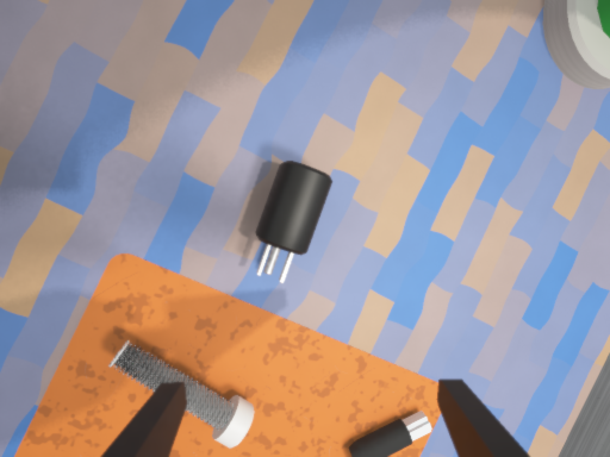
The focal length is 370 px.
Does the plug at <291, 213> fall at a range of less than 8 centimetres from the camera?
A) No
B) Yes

A)

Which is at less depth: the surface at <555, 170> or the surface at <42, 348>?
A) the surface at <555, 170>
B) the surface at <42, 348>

B)

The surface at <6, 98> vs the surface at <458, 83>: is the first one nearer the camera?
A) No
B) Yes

B)

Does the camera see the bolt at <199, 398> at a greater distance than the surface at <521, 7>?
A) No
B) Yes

A)

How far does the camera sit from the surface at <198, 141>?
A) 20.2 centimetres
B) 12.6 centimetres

A)

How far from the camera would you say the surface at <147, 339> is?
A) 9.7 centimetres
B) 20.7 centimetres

B)

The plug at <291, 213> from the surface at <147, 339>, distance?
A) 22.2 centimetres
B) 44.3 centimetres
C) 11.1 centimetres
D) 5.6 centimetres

C)

